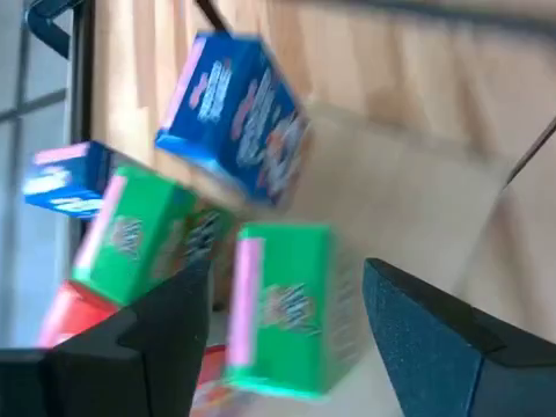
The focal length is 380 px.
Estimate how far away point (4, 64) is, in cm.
214.4
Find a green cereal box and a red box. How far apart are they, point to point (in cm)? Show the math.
Green cereal box: pixel (158, 229), depth ≈ 19.6 cm
Red box: pixel (78, 311), depth ≈ 19.6 cm
Gap across the image ≈ 6.0 cm
Depth gap = 19.6 - 19.6 = 0.0 cm
Distance = √(gap across the image² + depth gap²) = √(6.0² + 0.0²) = 6.0 cm
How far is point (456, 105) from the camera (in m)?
0.313
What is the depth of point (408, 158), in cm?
27.4
